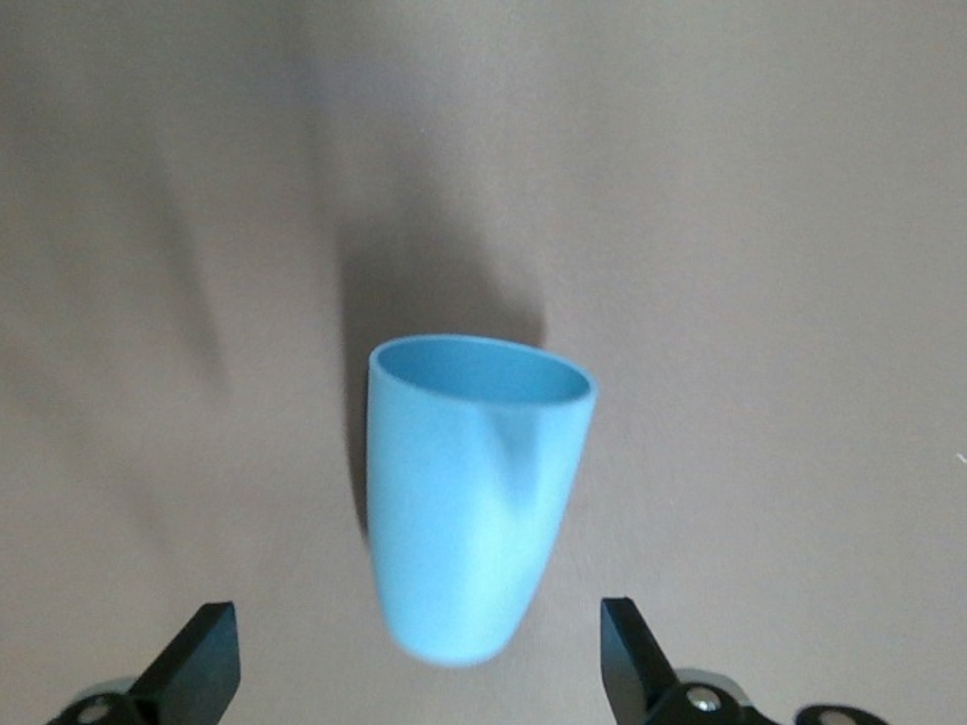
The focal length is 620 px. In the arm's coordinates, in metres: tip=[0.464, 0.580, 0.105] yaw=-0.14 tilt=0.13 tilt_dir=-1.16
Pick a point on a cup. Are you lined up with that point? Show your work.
Cup: pixel (465, 510)
Spot straight below the gripper: (419, 546)
Gap right in the picture ≈ 0.014 m
Gap up in the picture ≈ 0.015 m
Picture right, in the arm's axes = (cos(yaw), sin(yaw)) = (cos(-0.14), sin(-0.14)) = (0.990, -0.140)
Picture up, in the arm's axes = (-sin(yaw), cos(yaw)) = (0.140, 0.990)
Move = gap right * picture right + gap up * picture up = 0.014 * (0.990, -0.140) + 0.015 * (0.140, 0.990) = (0.016, 0.013) m
Target = tip + move = (0.464, 0.580) + (0.016, 0.013) = (0.480, 0.593) m
Distance to move = sqrt(0.016^2 + 0.013^2) = 0.021 m
Lined up (within 0.02 m)? 0.021 >= 0.02, so no
